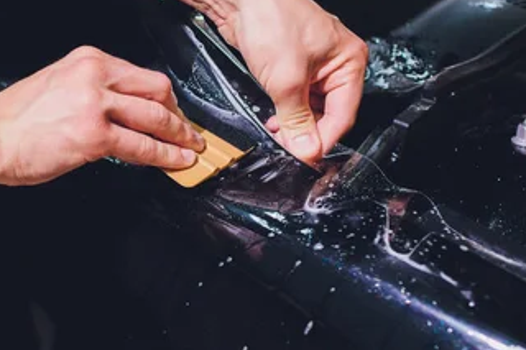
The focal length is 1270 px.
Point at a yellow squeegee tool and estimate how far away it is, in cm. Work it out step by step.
Position in the image: (207, 160)
Opposite edges: (176, 181), (252, 148)
Span in the image = √((252 − 176)² + (181 − 148)²) = 83 px
True span ≈ 6.0 cm
Distance from the camera = focal length × true span ÷ span in the image = 1270 × 6.0 ÷ 83 = 91.8 cm
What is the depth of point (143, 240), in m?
0.906
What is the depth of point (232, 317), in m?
0.854
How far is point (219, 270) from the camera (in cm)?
86.3
